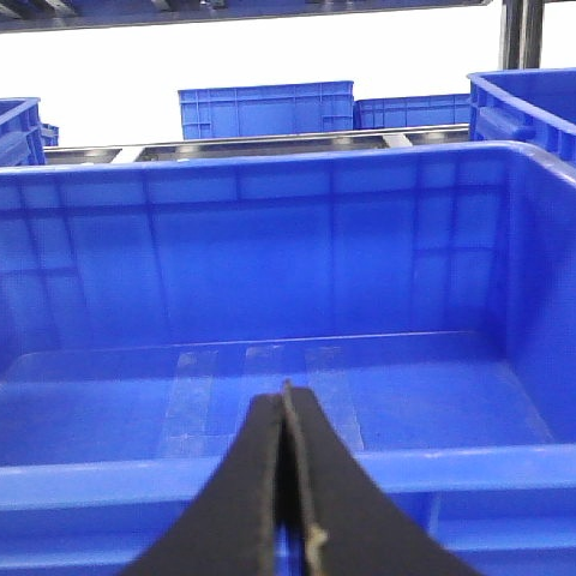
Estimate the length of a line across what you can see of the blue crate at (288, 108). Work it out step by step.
Real span ≈ 42.8 cm
Opposite edges: (181, 115), (351, 105)
Span in the image = √((351 − 181)² + (115 − 105)²) = 170 px
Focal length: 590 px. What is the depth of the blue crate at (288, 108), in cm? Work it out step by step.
Distance from the camera = focal length × real span ÷ span in the image = 590 × 42.8 ÷ 170 = 148.5 cm
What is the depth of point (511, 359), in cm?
45.4
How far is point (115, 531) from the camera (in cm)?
17.8
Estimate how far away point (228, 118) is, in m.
1.485
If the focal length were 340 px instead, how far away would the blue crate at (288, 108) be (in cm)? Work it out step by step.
Distance from the camera = focal length × real span ÷ span in the image = 340 × 42.8 ÷ 170 = 85.6 cm
